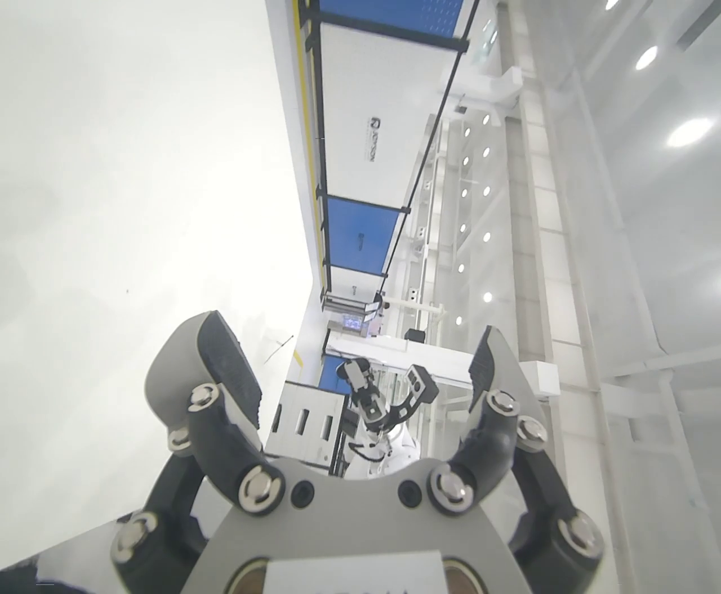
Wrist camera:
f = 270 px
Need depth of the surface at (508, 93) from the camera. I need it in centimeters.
420.1 cm

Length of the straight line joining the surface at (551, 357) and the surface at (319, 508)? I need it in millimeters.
3950 mm

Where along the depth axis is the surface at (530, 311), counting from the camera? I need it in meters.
3.712 m

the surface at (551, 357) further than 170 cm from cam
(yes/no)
yes

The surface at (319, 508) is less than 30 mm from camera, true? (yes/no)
no

